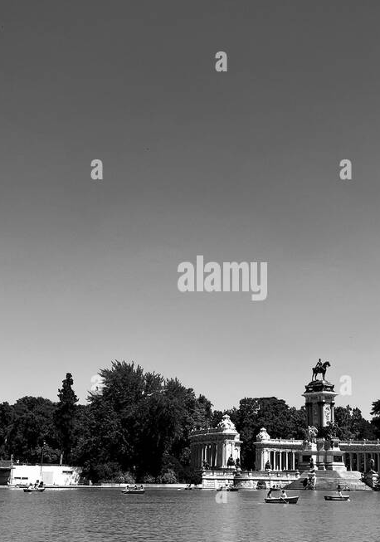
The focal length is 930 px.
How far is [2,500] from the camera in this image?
68826 mm

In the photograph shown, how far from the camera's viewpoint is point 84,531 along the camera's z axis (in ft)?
124

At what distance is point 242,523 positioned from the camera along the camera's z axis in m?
45.9

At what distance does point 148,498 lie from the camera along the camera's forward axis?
77.4m

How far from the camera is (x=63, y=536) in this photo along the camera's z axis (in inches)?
1372

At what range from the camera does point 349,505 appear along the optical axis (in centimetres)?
7300

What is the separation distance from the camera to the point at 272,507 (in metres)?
67.4
